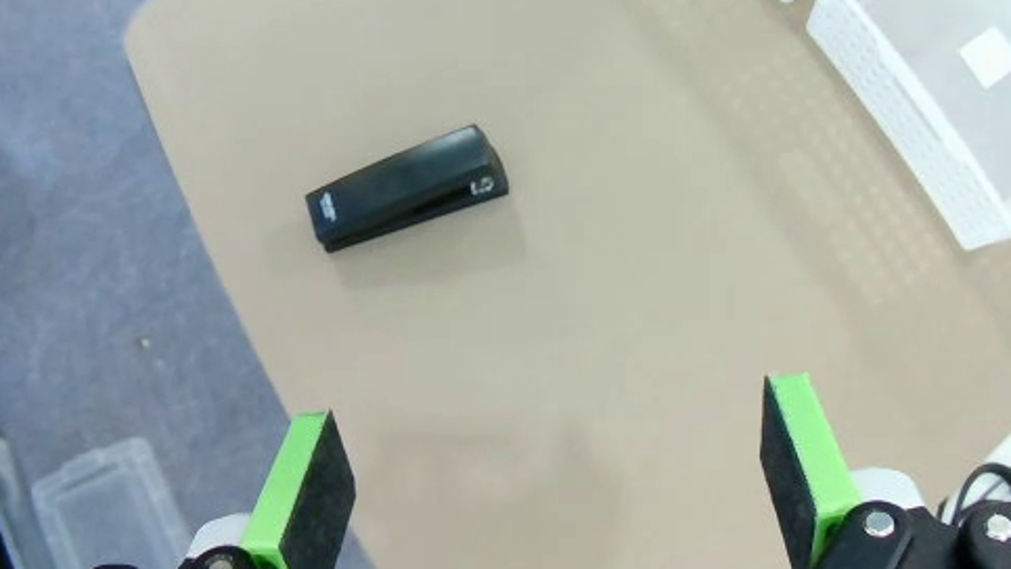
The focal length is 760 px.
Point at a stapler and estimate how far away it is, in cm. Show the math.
Pixel: (411, 189)
Opposite edges: (311, 218), (498, 157)
Apparent span = sqrt((498 - 311)^2 + (218 - 157)^2) = 197 px
True span ≈ 11.5 cm
Distance = focal length * true span / apparent span = 760 * 11.5 / 197 = 44.4 cm
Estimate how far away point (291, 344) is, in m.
0.450
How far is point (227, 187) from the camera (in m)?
0.483
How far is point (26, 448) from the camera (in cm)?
130.9
